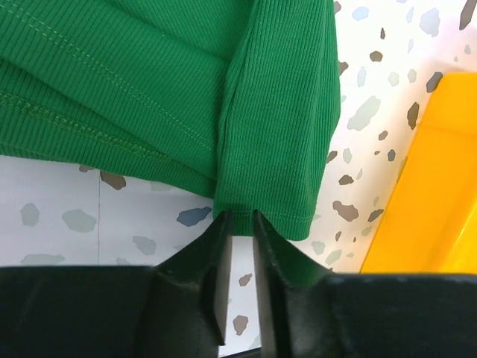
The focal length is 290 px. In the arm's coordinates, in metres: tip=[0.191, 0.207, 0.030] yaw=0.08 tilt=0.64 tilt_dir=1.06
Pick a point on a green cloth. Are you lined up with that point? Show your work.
Green cloth: pixel (206, 97)
Where the gripper would land if it went straight down: (237, 214)
Error right in the image ≈ -0.014 m
Error up in the image ≈ 0.059 m
Image right, in the arm's axes = (cos(yaw), sin(yaw)) = (cos(0.08), sin(0.08)) = (0.997, 0.080)
Image up, in the arm's axes = (-sin(yaw), cos(yaw)) = (-0.080, 0.997)
Move = error right * image right + error up * image up = -0.014 * (0.997, 0.080) + 0.059 * (-0.080, 0.997) = (-0.019, 0.058) m
Target = tip + move = (0.191, 0.207) + (-0.019, 0.058) = (0.172, 0.265) m
Distance to move = sqrt((-0.019)^2 + 0.058^2) = 0.061 m
Lined up (within 0.02 m)? 0.061 >= 0.02, so no
